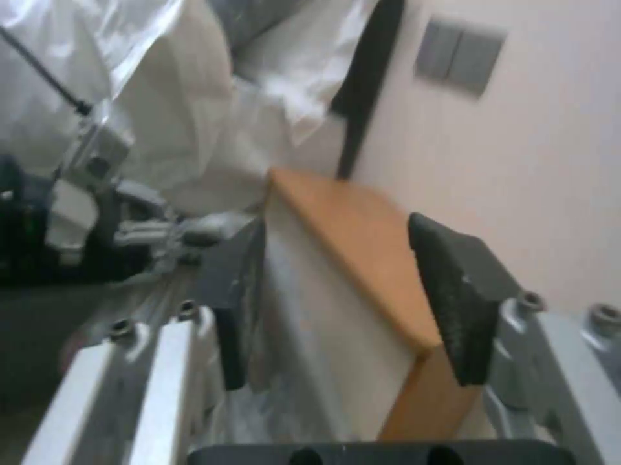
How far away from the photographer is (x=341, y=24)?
20.07 inches

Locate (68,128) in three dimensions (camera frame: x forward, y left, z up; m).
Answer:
(0.324, 0.253, 0.081)

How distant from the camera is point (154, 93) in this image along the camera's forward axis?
1.034 feet

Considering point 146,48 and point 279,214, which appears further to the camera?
point 279,214

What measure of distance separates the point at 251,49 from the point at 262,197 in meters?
0.177

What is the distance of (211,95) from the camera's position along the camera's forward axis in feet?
1.188

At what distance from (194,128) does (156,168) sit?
0.065 metres

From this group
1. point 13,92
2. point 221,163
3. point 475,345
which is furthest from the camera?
point 221,163

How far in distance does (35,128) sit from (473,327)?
0.401 m

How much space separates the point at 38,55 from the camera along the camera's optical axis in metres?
0.293

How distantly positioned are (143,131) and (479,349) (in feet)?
1.180

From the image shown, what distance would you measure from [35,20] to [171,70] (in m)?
0.125

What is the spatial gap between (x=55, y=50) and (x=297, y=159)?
329mm

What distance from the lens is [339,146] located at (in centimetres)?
63.4

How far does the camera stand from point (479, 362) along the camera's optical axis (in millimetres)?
89

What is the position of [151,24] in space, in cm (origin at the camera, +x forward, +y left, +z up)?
(30.4, 15.7, 15.3)

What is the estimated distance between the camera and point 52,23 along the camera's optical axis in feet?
0.984

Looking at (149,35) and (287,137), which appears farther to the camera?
(287,137)

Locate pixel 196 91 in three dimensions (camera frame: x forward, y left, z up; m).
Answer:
(0.341, 0.125, 0.115)

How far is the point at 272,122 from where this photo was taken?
0.491m

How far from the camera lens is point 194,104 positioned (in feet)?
1.134

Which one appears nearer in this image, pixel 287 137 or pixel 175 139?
pixel 175 139

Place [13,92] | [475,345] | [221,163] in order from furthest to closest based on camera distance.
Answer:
[221,163] > [13,92] > [475,345]
